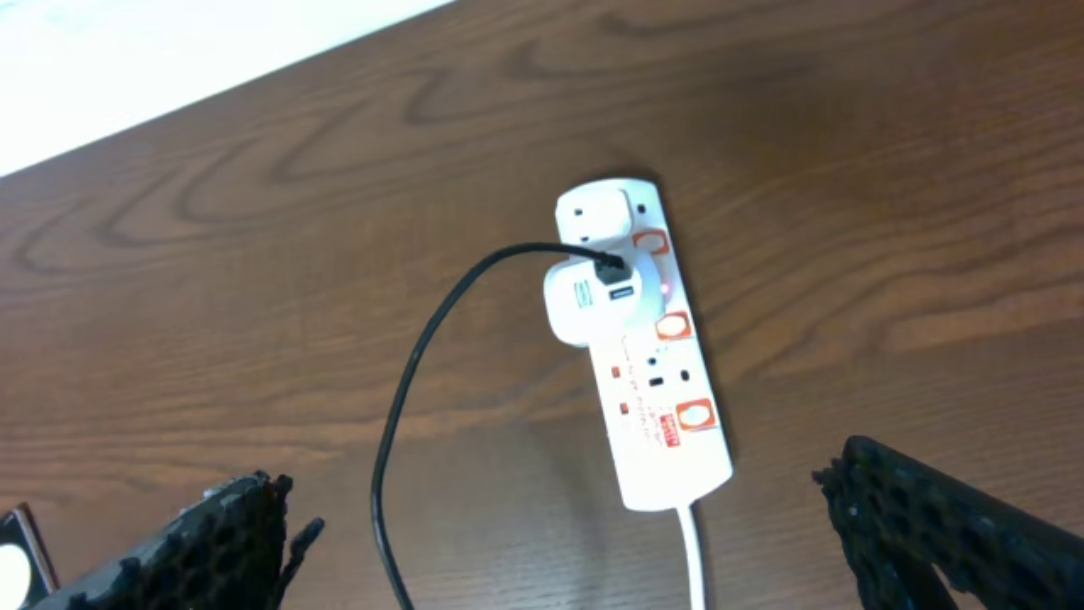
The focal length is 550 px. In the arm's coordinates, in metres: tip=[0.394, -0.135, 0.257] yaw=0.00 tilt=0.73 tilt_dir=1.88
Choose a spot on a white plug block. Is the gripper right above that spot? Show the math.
White plug block: at (661, 405)
Spot straight below the gripper: (646, 465)
Error right in the picture ≈ 0.011 m
Error up in the picture ≈ 0.035 m
Picture right, in the arm's axes = (cos(yaw), sin(yaw)) = (cos(0.00), sin(0.00)) = (1.000, 0.000)
Picture up, in the arm's axes = (-sin(yaw), cos(yaw)) = (0.000, 1.000)
Move = error right * picture right + error up * picture up = 0.011 * (1.000, 0.000) + 0.035 * (0.000, 1.000) = (0.011, 0.035) m
New position = tip + move = (0.394, -0.135) + (0.011, 0.035) = (0.405, -0.100) m
Length of the move = sqrt(0.011^2 + 0.035^2) = 0.037 m
Lined up (within 0.02 m)? 0.037 >= 0.02, so no
